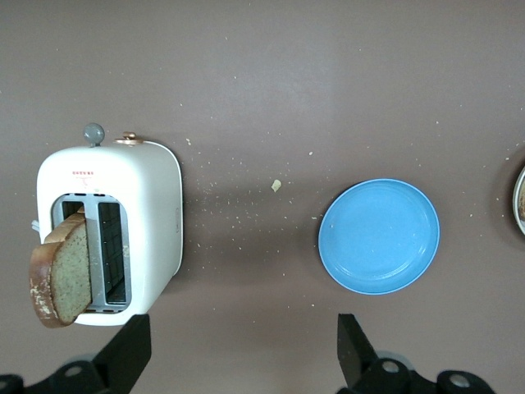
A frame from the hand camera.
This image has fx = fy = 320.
The toaster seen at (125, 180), relative to the gripper: left side or right side? Tell me briefly. -> From what I can see, left.
How much left-right adjustment before the fingers are lined up with the blue plate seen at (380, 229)? A rough figure will do. Tell me briefly. -> About 0.20m right, I think.
To aim at the toaster, must I shift up or down in what my camera sees? Answer in a sentence. -> Go up to aim at the toaster.
State the distance between the gripper fingertips and the slice seen at (59, 268). A rough figure will do. Tell me briefly. -> 0.25m in a straight line.
